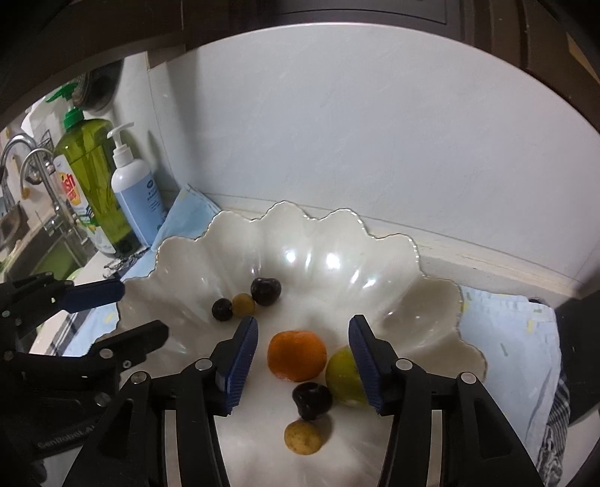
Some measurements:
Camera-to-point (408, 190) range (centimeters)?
19.0 cm

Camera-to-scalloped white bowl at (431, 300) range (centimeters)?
15.9 cm

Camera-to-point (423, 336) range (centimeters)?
15.3 cm

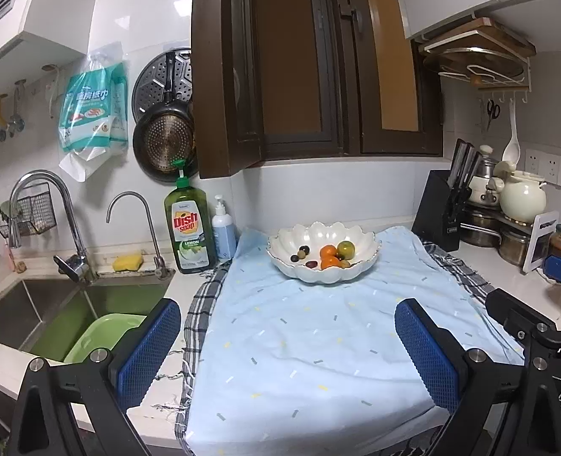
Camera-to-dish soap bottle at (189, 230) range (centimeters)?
62.6 cm

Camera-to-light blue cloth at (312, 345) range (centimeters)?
40.0 cm

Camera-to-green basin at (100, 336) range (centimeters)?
60.0 cm

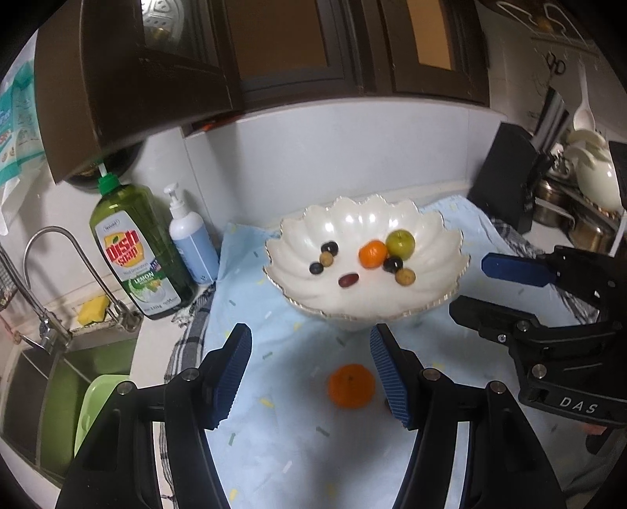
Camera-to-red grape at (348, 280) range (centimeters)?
33.0 cm

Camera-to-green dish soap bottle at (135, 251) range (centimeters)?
27.3 cm

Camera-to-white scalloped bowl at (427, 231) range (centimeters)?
35.6 cm

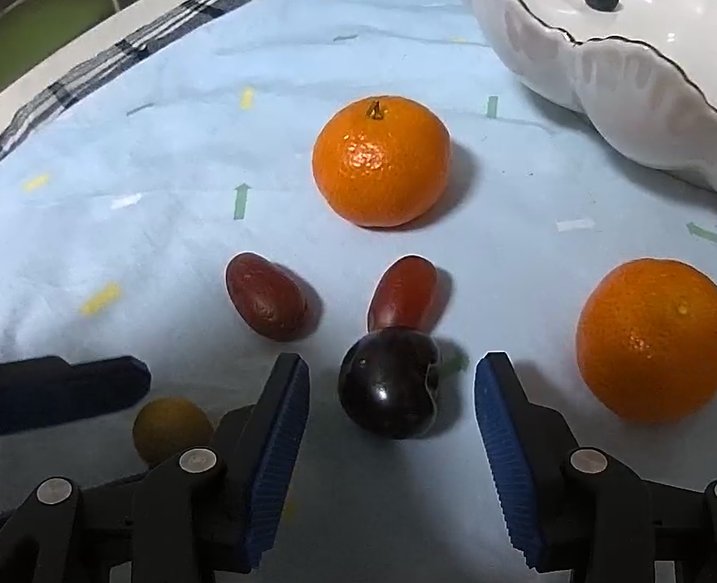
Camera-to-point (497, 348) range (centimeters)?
13.8 cm

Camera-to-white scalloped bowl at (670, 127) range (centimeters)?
11.8 cm

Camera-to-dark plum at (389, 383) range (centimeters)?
11.8 cm

